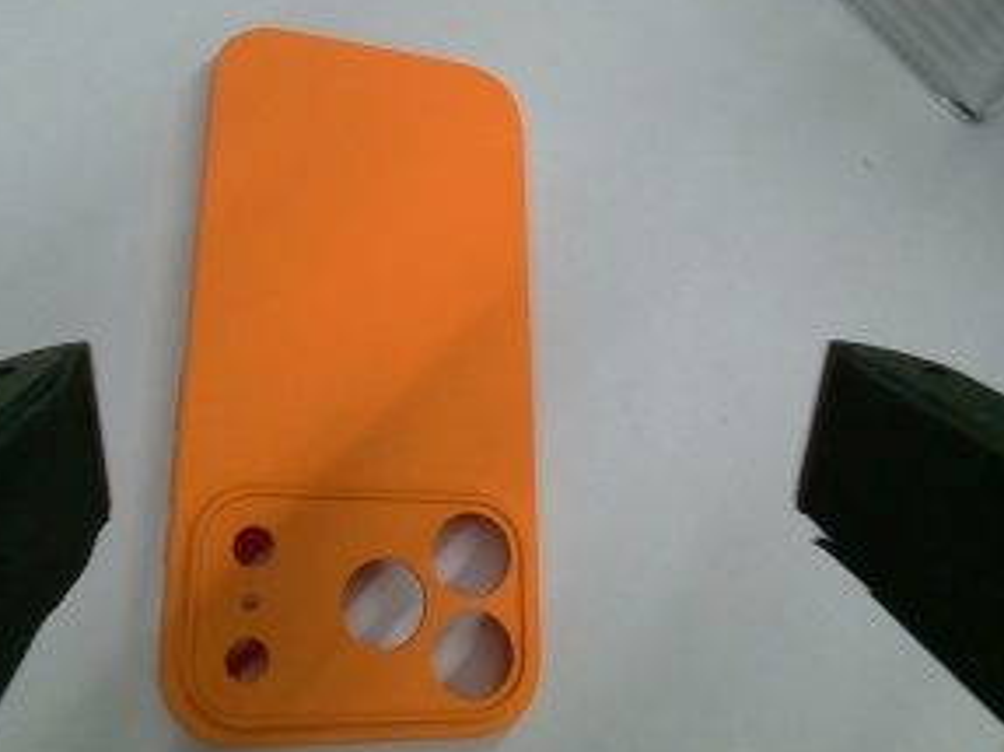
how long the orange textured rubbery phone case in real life 0.149 meters.
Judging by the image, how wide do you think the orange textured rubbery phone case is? 0.074 meters.
